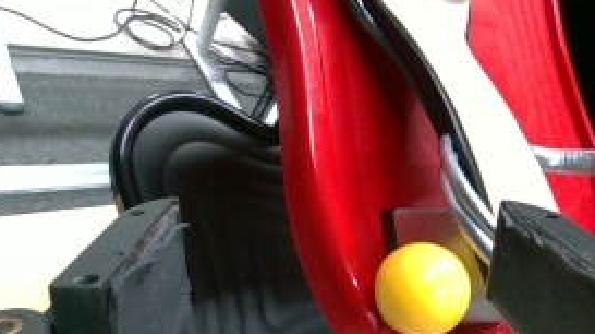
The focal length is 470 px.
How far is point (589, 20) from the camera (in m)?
1.072
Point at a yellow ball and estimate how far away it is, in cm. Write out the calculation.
Position in the image: (423, 280)
Edges: (375, 290), (469, 290)
Span in pixels = 469 − 375 = 94 px
Physical span ≈ 3.1 cm
Distance from the camera = focal length × physical span / span in pixels = 470 × 3.1 / 94 = 15.5 cm
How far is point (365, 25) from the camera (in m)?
0.192
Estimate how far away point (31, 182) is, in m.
1.244
